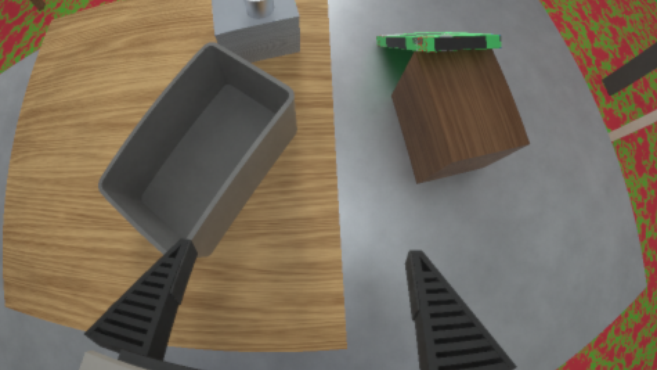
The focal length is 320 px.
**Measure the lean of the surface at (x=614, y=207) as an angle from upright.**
90°.

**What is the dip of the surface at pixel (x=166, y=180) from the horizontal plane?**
0°.

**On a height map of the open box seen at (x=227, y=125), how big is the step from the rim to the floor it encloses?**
73mm.

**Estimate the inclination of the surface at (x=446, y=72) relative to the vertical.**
90°.

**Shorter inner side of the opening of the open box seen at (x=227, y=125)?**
92mm.

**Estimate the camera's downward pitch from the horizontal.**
79°.

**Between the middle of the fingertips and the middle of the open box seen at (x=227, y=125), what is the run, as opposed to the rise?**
122mm.

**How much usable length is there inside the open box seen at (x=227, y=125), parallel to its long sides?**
155mm.

